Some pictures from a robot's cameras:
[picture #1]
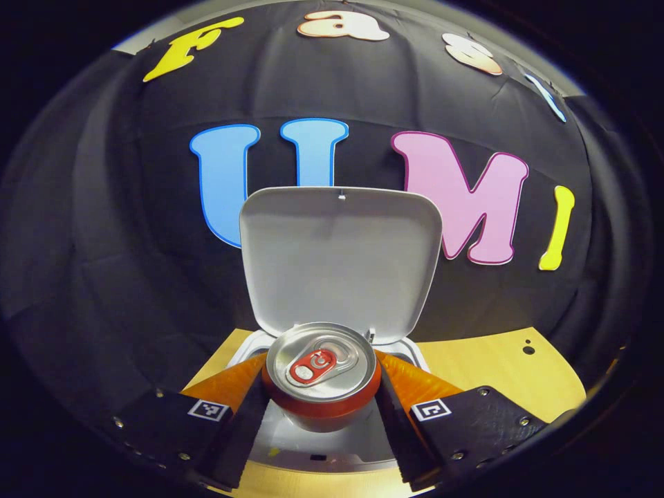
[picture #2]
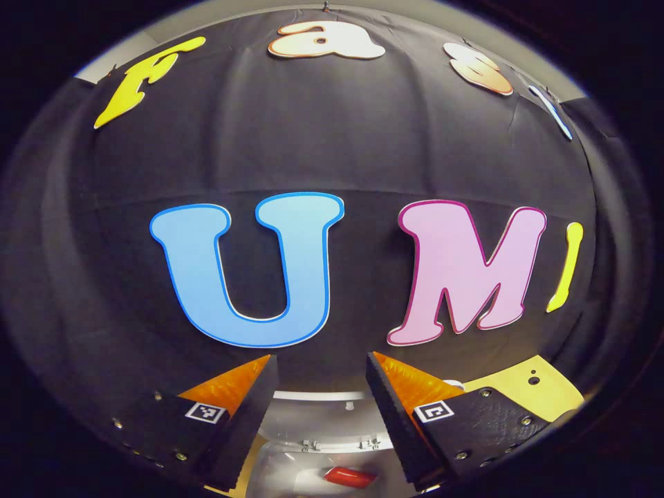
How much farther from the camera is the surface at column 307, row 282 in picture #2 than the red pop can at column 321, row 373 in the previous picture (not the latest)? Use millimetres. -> 257 millimetres.
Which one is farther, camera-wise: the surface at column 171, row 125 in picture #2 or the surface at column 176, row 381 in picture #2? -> The surface at column 176, row 381 in picture #2.
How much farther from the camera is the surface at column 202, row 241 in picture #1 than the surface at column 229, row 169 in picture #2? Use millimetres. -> 149 millimetres.
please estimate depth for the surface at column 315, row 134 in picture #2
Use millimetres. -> 307 millimetres.
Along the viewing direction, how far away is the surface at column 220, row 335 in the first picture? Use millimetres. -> 566 millimetres.
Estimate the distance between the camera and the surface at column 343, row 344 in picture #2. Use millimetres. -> 381 millimetres.
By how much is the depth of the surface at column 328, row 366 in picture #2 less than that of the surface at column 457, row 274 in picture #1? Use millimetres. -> 77 millimetres.
